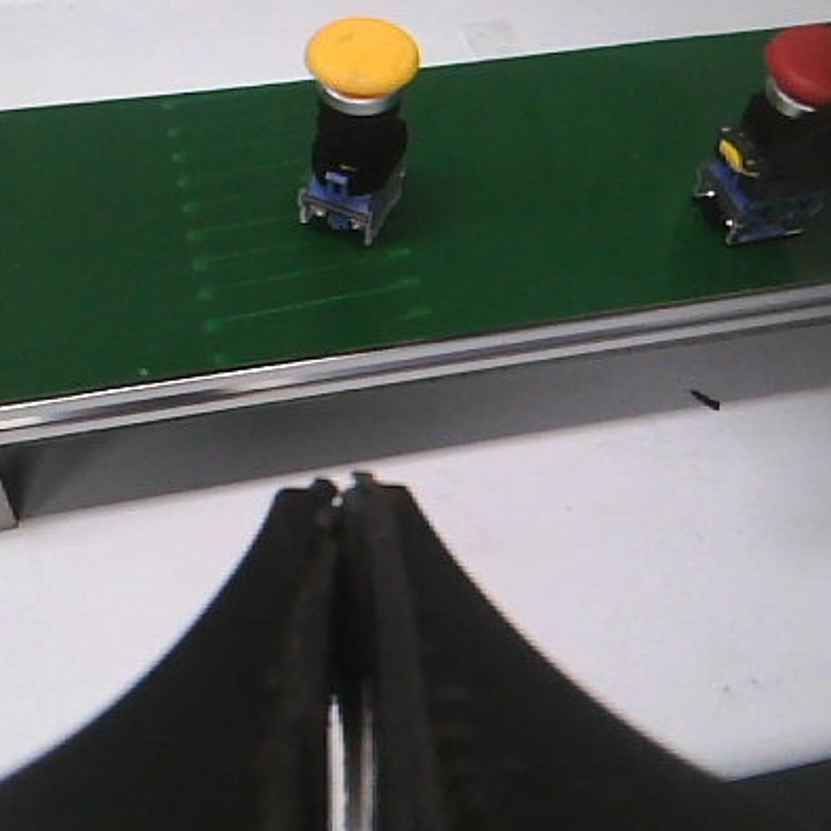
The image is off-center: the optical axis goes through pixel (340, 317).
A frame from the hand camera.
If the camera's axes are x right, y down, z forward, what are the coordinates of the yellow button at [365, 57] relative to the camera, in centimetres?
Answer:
(0.8, -8.3, 33.0)
